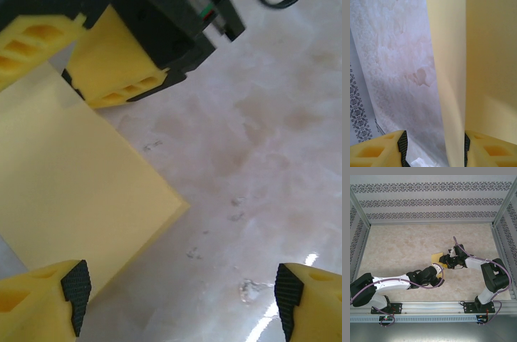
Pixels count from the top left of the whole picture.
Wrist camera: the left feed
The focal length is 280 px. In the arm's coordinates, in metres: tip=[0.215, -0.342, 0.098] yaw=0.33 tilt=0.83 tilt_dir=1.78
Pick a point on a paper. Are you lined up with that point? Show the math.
Paper: at (49, 185)
Where the gripper would land if it went straight down: (164, 278)
Error right in the image ≈ -0.077 m
Error up in the image ≈ 0.057 m
Image right, in the arm's axes = (cos(yaw), sin(yaw)) = (cos(0.33), sin(0.33)) = (0.946, 0.324)
Image up, in the arm's axes = (-sin(yaw), cos(yaw)) = (-0.324, 0.946)
Move = error right × image right + error up × image up = -0.077 × (0.946, 0.324) + 0.057 × (-0.324, 0.946) = (-0.091, 0.029) m
Target = tip + move = (0.215, -0.342) + (-0.091, 0.029) = (0.124, -0.313) m
Length of the move = √((-0.091)² + 0.029²) = 0.096 m
Lined up (within 0.02 m)? 0.096 ≥ 0.02, so no
